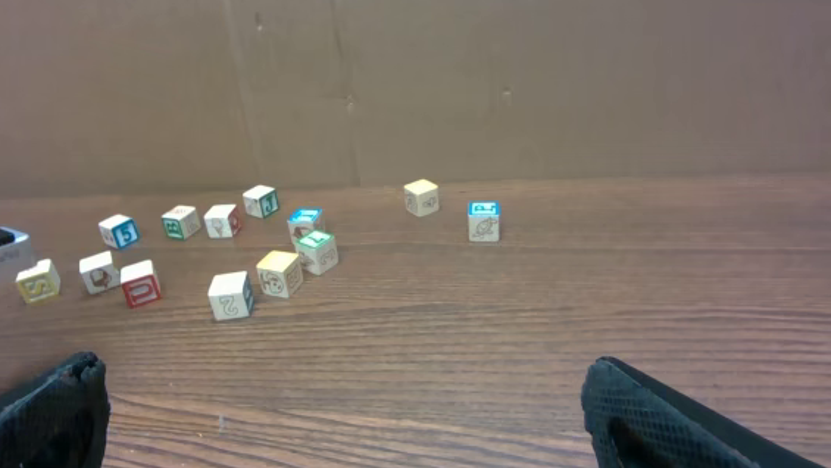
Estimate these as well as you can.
### If the left half of the photo were blacked out, could you still see the pale cube @ <280, 265>?
no

### Would a small move of the gripper to the camera's right take it farther from the white cube @ <231, 289>?
yes

### If this image were shown on a transparent display and viewed from its front, is the pale cube @ <280, 265> to the right or left of the red-edged cube @ <140, 278>?
right

### Would the test x > width / 2 evaluate to true for the white cube @ <231, 289>?
no

